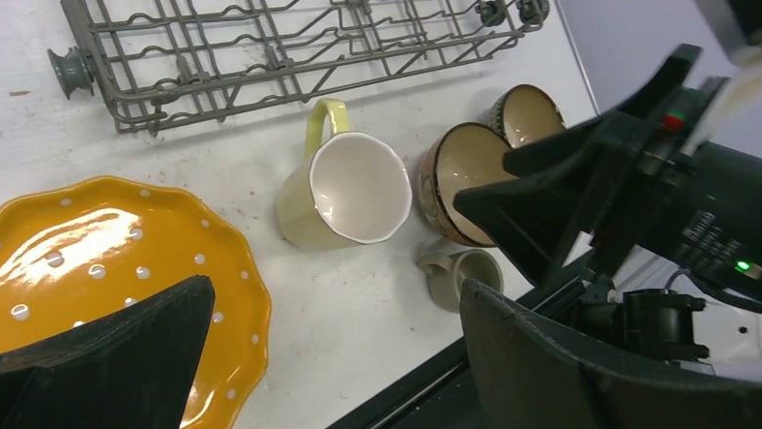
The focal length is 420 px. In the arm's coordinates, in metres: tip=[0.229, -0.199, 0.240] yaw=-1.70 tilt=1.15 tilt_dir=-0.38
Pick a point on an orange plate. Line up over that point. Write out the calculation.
Orange plate: at (88, 244)
Going straight down, the gripper lands at: (211, 304)
Error right in the picture ≈ -0.090 m
Error up in the picture ≈ 0.035 m
Picture right, in the arm's axes = (cos(yaw), sin(yaw)) = (cos(-1.70), sin(-1.70)) = (-0.129, -0.992)
Picture up, in the arm's axes = (-sin(yaw), cos(yaw)) = (0.992, -0.129)
Move = error right × picture right + error up × picture up = -0.090 × (-0.129, -0.992) + 0.035 × (0.992, -0.129) = (0.046, 0.085) m
Target = tip + move = (0.229, -0.199) + (0.046, 0.085) = (0.275, -0.114) m
Length of the move = √(0.046² + 0.085²) = 0.097 m
Lined up before the move (within 0.02 m)? 0.097 ≥ 0.02, so no
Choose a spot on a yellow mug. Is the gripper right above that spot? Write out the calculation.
Yellow mug: at (344, 196)
Going straight down, the gripper lands at: (211, 304)
Error right in the picture ≈ 0.080 m
Error up in the picture ≈ 0.084 m
Picture right, in the arm's axes = (cos(yaw), sin(yaw)) = (cos(-1.70), sin(-1.70)) = (-0.129, -0.992)
Picture up, in the arm's axes = (-sin(yaw), cos(yaw)) = (0.992, -0.129)
Move = error right × picture right + error up × picture up = 0.080 × (-0.129, -0.992) + 0.084 × (0.992, -0.129) = (0.073, -0.090) m
Target = tip + move = (0.229, -0.199) + (0.073, -0.090) = (0.302, -0.289) m
Length of the move = √(0.073² + (-0.090)²) = 0.116 m
Lined up (within 0.02 m)? 0.116 ≥ 0.02, so no
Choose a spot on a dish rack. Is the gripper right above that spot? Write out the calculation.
Dish rack: at (188, 63)
Going straight down, the gripper lands at: (211, 304)
Error right in the picture ≈ -0.037 m
Error up in the picture ≈ 0.203 m
Picture right, in the arm's axes = (cos(yaw), sin(yaw)) = (cos(-1.70), sin(-1.70)) = (-0.129, -0.992)
Picture up, in the arm's axes = (-sin(yaw), cos(yaw)) = (0.992, -0.129)
Move = error right × picture right + error up × picture up = -0.037 × (-0.129, -0.992) + 0.203 × (0.992, -0.129) = (0.206, 0.011) m
Target = tip + move = (0.229, -0.199) + (0.206, 0.011) = (0.435, -0.188) m
Length of the move = √(0.206² + 0.011²) = 0.206 m
Lined up (within 0.02 m)? 0.206 ≥ 0.02, so no
